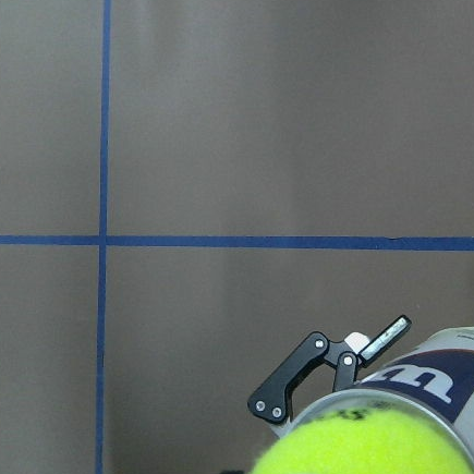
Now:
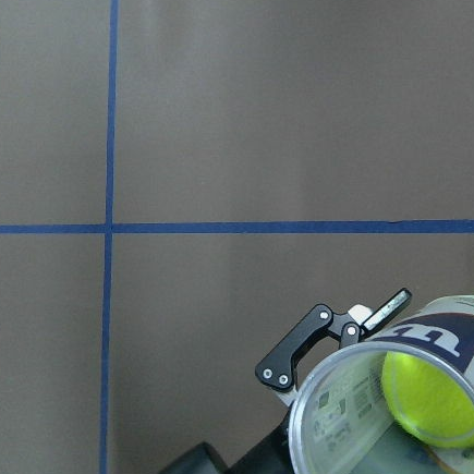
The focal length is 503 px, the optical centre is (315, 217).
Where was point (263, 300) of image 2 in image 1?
[259, 317]
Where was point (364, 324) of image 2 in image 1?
[361, 353]
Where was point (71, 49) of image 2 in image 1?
[63, 56]
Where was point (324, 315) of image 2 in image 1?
[319, 343]
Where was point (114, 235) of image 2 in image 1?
[108, 248]
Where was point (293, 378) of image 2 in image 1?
[287, 410]
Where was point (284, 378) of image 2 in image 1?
[278, 411]
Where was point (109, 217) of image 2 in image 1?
[103, 229]
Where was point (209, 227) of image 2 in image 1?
[204, 241]
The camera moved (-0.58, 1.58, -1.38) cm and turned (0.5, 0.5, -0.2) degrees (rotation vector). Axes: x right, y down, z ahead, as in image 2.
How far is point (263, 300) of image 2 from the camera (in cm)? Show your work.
In image 1: (259, 317)
Lens distortion: small
Without the rotation = (259, 317) rotated by (-0.5, -0.5, 0.2) degrees = (254, 321)
Disparity in y = 321 - 300 = 21 px
Pixels from centre = 321 - 217 = 104 px
Depth = (focal length × move down - pixels from centre × move ahead) / disparity = (503 × 1.58 - 104 × (-1.38)) / 21 = (794.74 - (-143.52)) / 21 = 938.26 / 21 = 44.7 cm
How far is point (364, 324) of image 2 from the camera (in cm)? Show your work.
In image 1: (361, 353)
Lens distortion: small
Without the rotation = (361, 353) rotated by (-0.5, -0.5, 0.2) degrees = (356, 358)
Disparity in y = 358 - 324 = 34 px
Pixels from centre = 358 - 217 = 141 px
Depth = (focal length × move down - pixels from centre × move ahead) / disparity = (503 × 1.58 - 141 × (-1.38)) / 34 = (794.74 - (-194.58)) / 34 = 989.32 / 34 = 29.1 cm
